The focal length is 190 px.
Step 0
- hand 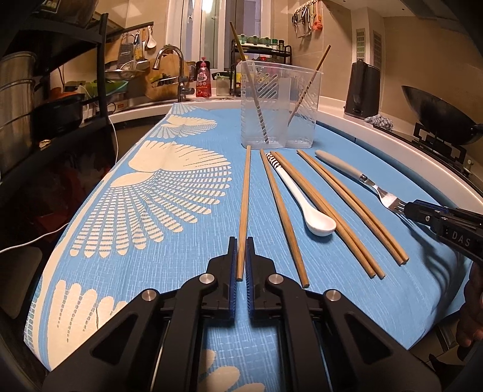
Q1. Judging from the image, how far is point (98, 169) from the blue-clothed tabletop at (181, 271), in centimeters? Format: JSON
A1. {"answer_cm": 85.8}

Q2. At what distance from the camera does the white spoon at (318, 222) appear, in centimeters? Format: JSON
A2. {"answer_cm": 14.1}

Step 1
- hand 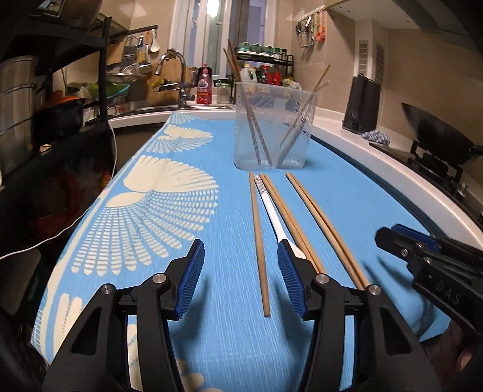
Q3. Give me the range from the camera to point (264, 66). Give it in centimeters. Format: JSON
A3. {"answer_cm": 102.3}

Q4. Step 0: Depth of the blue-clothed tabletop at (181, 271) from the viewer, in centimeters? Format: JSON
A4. {"answer_cm": 11.1}

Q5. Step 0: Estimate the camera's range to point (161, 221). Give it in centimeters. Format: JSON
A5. {"answer_cm": 15.0}

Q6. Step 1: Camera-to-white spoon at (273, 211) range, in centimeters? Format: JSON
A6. {"answer_cm": 22.2}

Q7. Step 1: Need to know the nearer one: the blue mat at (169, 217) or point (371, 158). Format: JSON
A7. {"answer": "blue mat at (169, 217)"}

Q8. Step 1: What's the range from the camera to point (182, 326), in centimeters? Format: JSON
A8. {"answer_cm": 10.1}

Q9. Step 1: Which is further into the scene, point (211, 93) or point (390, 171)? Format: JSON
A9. {"answer": "point (211, 93)"}

